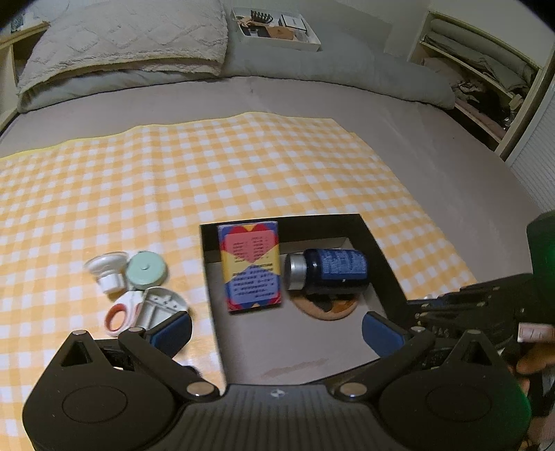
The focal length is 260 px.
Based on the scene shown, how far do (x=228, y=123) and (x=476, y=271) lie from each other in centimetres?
61.3

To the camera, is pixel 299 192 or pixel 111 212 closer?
pixel 111 212

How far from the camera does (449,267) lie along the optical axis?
391mm

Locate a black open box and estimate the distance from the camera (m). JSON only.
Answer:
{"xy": [371, 249], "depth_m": 0.298}

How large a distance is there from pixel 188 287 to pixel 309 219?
0.530 ft

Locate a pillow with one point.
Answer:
(121,39)

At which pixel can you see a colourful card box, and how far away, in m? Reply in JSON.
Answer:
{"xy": [250, 267], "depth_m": 0.265}

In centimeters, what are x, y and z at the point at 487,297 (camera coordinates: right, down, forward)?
(17.2, 3.6, 15.7)

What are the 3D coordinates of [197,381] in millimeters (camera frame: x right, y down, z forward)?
(-22, 36, 65)

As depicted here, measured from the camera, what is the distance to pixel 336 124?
0.633 metres

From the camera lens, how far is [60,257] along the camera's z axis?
0.851ft

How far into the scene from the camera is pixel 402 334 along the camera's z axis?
3.77 inches

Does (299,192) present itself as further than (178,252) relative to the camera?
Yes

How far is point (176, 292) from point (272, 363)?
0.125 m

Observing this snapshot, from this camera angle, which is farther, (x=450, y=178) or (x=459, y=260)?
(x=450, y=178)

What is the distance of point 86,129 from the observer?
439 mm

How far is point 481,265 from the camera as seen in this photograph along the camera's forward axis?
419mm

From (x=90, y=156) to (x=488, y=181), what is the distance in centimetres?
116.6

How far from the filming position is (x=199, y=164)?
1.396 feet

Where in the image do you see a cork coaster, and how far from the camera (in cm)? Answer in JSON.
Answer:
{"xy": [326, 308], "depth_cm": 29.3}

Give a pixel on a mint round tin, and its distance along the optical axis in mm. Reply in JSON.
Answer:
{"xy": [146, 270], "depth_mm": 273}

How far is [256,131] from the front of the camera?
1.658 ft

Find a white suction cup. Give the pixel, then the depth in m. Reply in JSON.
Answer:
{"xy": [105, 270], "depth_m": 0.240}
